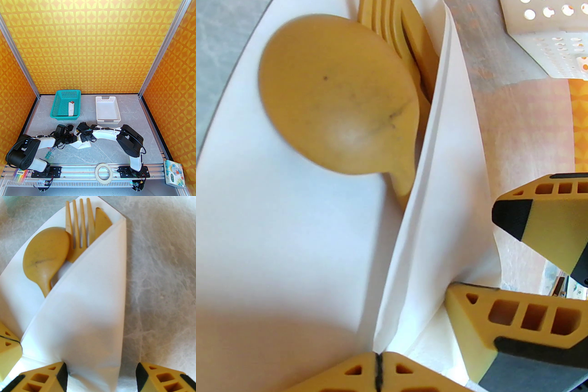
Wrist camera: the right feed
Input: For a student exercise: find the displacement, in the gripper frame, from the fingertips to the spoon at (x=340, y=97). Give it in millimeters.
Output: 1 mm to the left, 75 mm up, 6 mm forward
